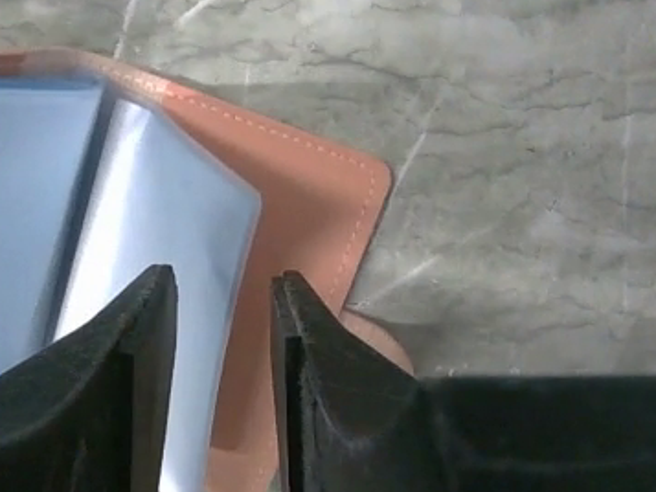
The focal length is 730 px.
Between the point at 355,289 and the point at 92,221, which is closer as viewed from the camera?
the point at 92,221

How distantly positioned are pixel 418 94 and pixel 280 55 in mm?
33

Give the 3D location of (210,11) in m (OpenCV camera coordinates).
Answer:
(-0.027, -0.054, 0.163)

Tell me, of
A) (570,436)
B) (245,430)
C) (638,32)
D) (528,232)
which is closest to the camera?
(570,436)

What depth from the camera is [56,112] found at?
0.143m

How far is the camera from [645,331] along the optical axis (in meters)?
0.175

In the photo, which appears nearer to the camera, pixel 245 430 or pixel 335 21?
pixel 335 21

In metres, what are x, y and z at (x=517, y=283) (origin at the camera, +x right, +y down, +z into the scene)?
(0.044, 0.009, 0.176)

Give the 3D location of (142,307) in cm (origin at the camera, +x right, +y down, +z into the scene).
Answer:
(-3.0, 1.0, 11.7)

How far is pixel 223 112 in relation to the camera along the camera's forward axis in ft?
0.564

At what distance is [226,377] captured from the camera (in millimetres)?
196

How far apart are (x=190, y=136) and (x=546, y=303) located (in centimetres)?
9.4

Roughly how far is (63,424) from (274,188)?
0.113 metres

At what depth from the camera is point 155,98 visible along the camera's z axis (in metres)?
0.173

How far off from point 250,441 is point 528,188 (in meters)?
0.104

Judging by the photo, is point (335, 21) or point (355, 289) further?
point (355, 289)

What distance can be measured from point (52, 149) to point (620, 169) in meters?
0.121

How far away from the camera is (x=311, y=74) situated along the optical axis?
0.541 ft

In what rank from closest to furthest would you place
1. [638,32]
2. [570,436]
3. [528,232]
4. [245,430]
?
[570,436]
[638,32]
[528,232]
[245,430]

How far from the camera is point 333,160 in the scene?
0.172 m

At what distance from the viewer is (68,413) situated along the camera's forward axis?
0.073 meters

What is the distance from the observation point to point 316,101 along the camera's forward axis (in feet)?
0.549

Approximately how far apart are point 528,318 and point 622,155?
0.145ft
